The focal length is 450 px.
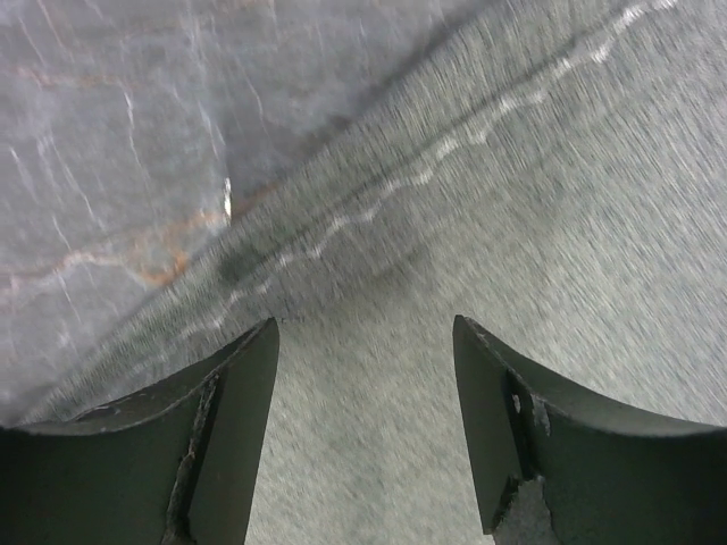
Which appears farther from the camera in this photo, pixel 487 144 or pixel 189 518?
pixel 487 144

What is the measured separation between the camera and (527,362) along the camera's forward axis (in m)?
0.10

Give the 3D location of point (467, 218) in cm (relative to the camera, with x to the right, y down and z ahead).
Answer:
(3.5, -2.0, 15.8)

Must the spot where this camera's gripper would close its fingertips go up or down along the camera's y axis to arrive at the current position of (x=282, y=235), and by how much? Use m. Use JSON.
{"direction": "up", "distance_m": 0.032}

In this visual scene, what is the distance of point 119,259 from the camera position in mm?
150

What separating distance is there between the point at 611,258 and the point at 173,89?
0.539ft

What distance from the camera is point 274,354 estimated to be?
0.480 ft

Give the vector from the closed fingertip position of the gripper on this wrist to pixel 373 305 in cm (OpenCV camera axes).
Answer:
(0.3, -0.7, 1.6)

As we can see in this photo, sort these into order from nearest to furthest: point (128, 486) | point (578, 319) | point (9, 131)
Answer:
point (128, 486)
point (9, 131)
point (578, 319)

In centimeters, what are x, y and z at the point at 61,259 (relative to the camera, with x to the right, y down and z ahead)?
(-10.3, -0.5, 14.8)

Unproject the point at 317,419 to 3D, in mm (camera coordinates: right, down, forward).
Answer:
(-21, 58, 178)

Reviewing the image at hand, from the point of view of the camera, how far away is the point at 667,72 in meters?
0.15

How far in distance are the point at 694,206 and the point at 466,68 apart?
4.04 inches

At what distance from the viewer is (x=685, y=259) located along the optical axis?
17.3 centimetres

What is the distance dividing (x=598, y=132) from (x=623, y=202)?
0.03m

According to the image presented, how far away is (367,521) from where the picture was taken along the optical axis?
0.20m

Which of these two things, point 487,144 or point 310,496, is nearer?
point 487,144

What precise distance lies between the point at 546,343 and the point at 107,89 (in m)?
0.18

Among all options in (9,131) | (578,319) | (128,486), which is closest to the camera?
(128,486)

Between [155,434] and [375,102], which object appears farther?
[375,102]

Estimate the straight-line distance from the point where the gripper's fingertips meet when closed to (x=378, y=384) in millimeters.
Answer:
37

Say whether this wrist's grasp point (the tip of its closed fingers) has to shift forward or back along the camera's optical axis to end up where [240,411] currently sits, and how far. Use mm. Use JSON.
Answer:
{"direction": "back", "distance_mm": 41}

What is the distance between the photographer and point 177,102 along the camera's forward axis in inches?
5.38

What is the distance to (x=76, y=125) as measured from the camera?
0.14 m

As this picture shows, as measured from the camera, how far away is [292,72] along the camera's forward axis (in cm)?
13.7

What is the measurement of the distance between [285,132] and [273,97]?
11 millimetres

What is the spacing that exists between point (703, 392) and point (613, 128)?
0.13 meters
